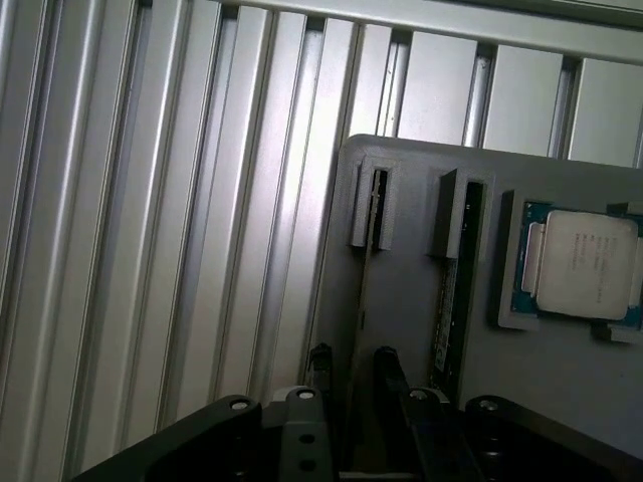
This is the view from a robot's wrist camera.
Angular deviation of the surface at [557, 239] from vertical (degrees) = 90 deg
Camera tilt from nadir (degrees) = 1 deg
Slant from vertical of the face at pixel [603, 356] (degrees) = 88 deg
